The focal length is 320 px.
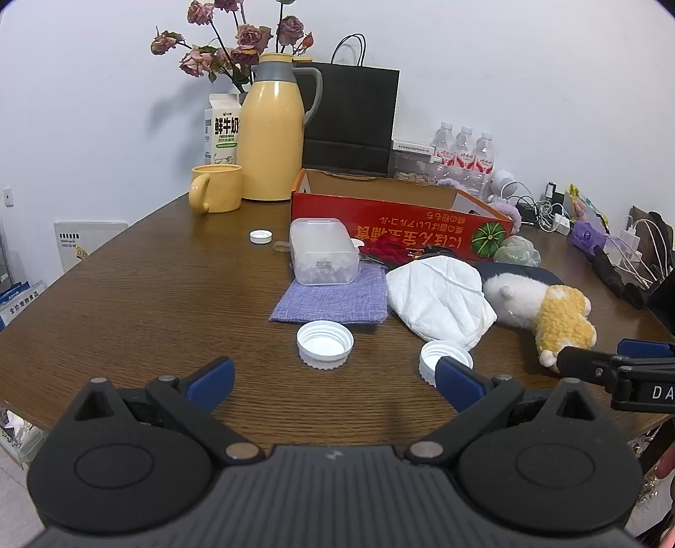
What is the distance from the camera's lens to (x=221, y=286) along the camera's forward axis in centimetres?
30.8

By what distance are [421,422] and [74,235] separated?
4.336ft

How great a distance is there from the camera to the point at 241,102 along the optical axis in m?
0.642

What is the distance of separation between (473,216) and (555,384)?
26.8cm

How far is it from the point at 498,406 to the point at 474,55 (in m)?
0.972

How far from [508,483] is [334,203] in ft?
1.255

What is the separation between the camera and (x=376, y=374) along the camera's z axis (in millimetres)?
221

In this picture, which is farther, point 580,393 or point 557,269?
point 557,269

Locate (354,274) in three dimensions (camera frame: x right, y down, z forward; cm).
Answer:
(1.9, -0.7, 32.3)

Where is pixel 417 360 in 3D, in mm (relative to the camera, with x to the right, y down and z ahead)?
(65, 62, 239)

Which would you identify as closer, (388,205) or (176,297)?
(176,297)

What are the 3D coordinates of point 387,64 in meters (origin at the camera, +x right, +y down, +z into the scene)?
(0.139, -0.590, 0.702)

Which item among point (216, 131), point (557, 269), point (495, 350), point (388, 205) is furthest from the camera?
point (216, 131)

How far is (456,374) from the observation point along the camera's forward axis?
4.69 inches

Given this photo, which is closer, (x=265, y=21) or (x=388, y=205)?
(x=388, y=205)

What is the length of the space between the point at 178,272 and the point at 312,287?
15.6cm

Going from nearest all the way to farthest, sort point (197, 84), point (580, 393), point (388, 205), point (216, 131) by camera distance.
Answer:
1. point (580, 393)
2. point (388, 205)
3. point (216, 131)
4. point (197, 84)

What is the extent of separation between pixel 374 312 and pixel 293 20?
2.158ft

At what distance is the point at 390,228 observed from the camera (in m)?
0.418

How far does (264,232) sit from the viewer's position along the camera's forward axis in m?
0.430

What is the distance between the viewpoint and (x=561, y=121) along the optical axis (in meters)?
0.732

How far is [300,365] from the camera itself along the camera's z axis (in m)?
0.223

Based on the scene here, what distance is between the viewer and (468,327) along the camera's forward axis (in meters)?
0.241
